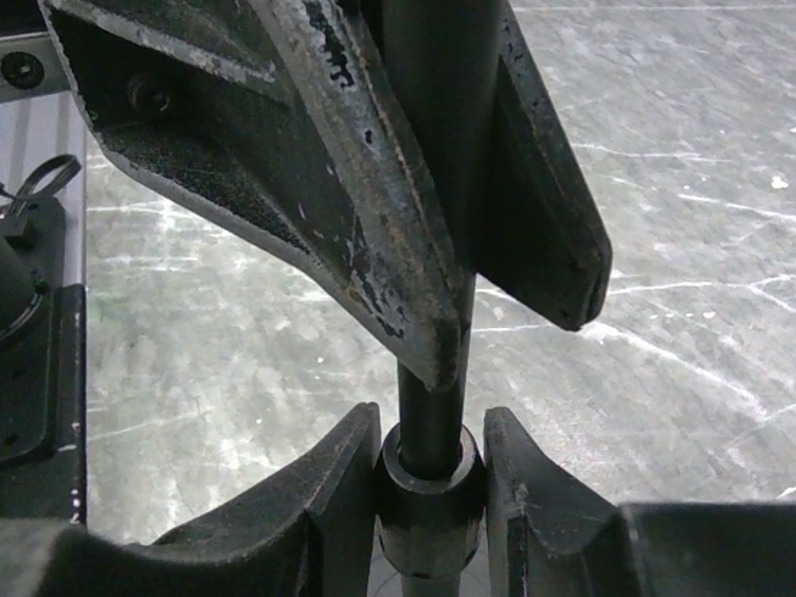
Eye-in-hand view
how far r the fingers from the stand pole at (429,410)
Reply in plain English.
Distance from the fingertips to the stand pole at (429,410): 0.042 meters.
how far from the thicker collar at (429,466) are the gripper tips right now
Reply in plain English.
The distance separating the thicker collar at (429,466) from the fingertips is 0.031 meters.
